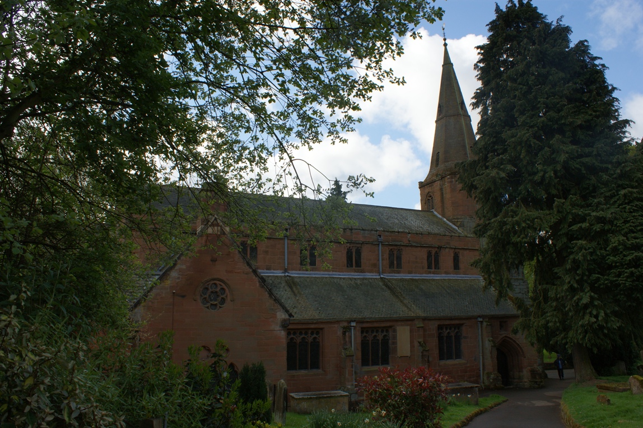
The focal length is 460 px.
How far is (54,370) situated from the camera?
4352 millimetres

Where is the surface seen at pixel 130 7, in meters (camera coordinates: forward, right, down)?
(6.54, -2.71, -2.93)

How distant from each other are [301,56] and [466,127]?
28399mm

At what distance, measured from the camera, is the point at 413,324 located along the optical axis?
23.3m

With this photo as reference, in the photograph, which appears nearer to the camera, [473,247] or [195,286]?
[195,286]

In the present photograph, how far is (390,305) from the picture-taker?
23609 mm

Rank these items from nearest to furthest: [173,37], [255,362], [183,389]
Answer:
[183,389], [173,37], [255,362]

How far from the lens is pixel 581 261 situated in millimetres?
17219

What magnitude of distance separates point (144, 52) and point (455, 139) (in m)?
30.7

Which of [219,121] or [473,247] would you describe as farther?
[473,247]

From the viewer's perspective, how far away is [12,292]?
16.5 feet

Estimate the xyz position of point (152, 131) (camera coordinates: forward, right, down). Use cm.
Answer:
(680, -249, -122)

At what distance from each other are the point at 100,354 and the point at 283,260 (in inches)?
706

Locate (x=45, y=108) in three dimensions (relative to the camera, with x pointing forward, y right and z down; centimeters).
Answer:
(649, -388, -148)

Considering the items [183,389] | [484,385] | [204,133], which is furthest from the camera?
[484,385]

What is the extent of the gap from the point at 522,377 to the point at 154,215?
2396 centimetres

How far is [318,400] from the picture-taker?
17188 millimetres

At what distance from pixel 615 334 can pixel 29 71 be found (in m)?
19.6

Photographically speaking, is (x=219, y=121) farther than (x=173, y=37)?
Yes

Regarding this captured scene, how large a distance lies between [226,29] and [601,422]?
13104 millimetres

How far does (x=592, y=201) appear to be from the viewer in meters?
18.2

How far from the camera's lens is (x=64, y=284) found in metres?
5.92

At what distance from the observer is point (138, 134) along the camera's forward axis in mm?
6980
